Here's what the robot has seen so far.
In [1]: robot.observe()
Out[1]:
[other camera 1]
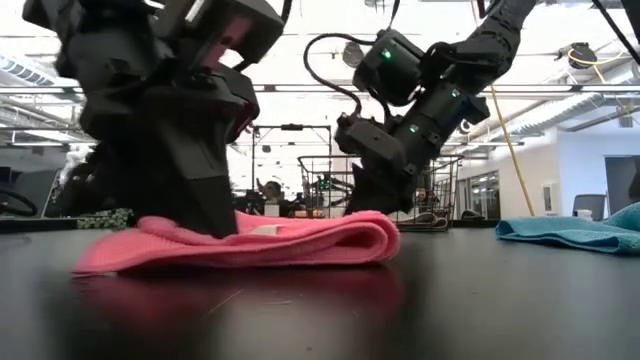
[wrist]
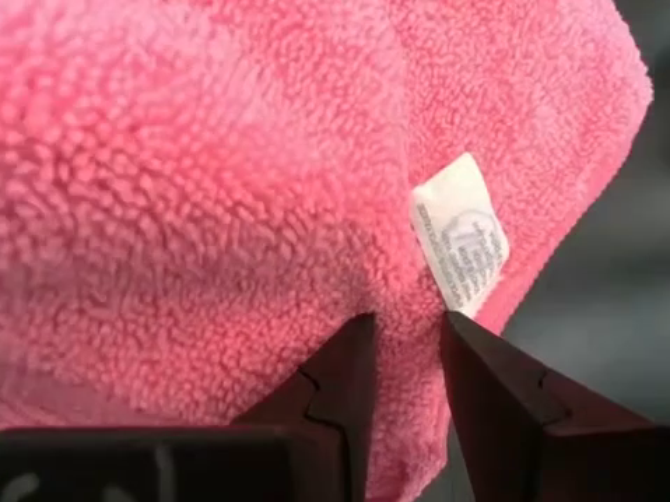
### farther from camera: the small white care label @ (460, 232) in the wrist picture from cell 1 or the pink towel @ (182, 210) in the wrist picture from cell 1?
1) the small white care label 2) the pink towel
1)

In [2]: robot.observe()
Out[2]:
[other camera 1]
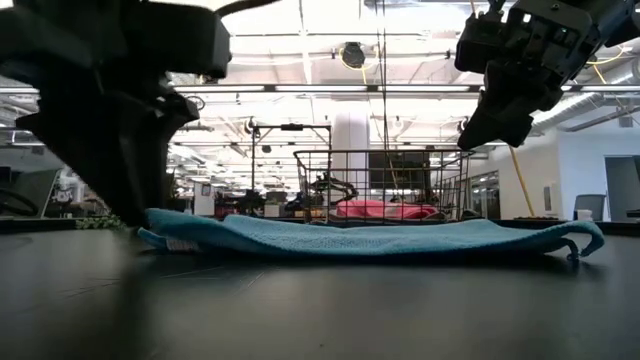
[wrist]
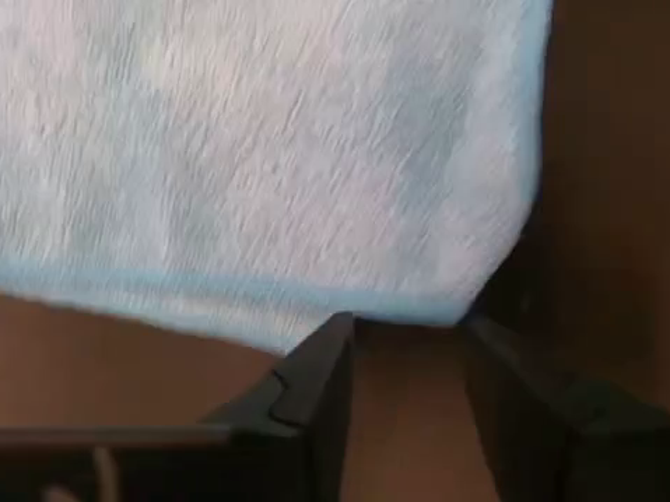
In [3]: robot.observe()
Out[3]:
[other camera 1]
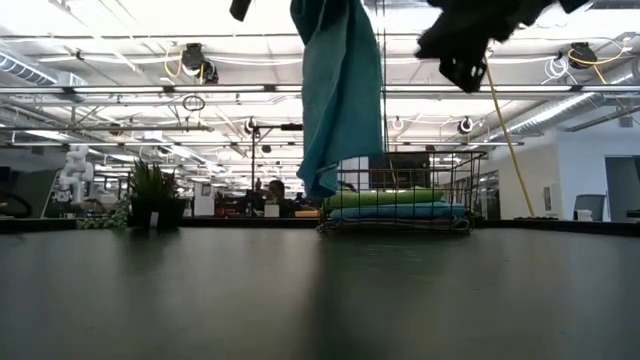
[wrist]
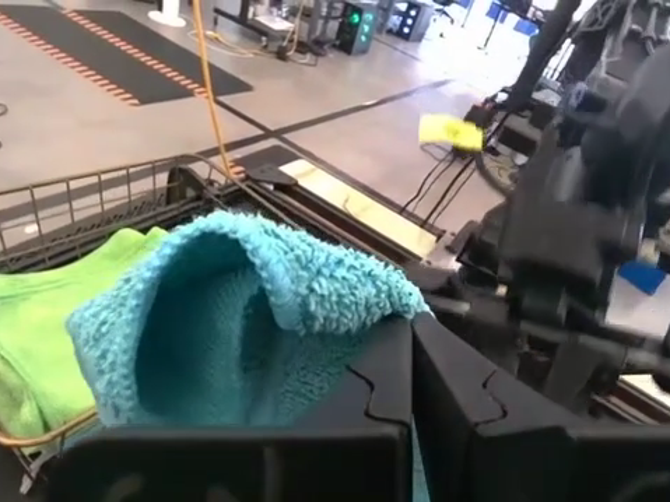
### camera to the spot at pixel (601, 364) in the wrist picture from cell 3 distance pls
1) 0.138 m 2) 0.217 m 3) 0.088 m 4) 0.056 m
2)

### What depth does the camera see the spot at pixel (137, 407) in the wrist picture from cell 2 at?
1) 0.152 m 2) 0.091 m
1)

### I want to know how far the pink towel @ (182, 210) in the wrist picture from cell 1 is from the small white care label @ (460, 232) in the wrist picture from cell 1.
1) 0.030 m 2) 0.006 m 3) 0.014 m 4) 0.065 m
4)

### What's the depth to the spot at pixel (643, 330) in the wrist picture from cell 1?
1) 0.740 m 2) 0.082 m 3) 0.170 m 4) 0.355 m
3)

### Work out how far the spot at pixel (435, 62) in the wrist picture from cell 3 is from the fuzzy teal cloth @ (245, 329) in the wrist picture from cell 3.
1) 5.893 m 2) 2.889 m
1)

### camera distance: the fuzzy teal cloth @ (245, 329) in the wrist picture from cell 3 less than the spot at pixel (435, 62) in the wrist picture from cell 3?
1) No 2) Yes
2)

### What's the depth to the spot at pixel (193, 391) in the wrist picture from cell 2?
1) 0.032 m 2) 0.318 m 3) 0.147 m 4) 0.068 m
3)

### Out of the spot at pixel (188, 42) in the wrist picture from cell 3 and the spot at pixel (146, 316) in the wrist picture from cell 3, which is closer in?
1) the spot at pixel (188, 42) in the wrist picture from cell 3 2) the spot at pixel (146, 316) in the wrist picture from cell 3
2)

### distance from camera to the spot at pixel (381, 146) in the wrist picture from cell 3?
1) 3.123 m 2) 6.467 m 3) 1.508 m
1)

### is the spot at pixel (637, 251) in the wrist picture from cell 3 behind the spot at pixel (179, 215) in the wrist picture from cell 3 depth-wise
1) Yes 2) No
2)

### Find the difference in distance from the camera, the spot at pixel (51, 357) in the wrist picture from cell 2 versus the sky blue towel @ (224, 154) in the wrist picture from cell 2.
0.021 m

